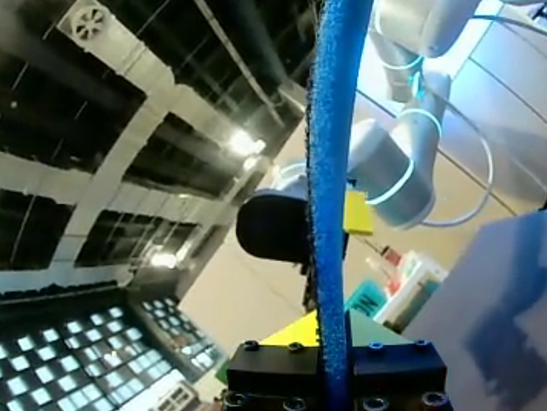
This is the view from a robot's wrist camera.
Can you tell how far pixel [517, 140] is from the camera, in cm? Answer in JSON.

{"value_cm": 184.4}

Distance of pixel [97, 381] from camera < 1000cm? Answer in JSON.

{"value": true}

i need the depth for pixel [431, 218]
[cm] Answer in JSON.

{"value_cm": 199.9}

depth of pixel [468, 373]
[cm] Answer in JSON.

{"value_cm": 43.5}

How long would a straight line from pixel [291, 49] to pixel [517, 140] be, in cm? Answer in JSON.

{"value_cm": 608.5}

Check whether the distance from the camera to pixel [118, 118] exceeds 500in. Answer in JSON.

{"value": false}

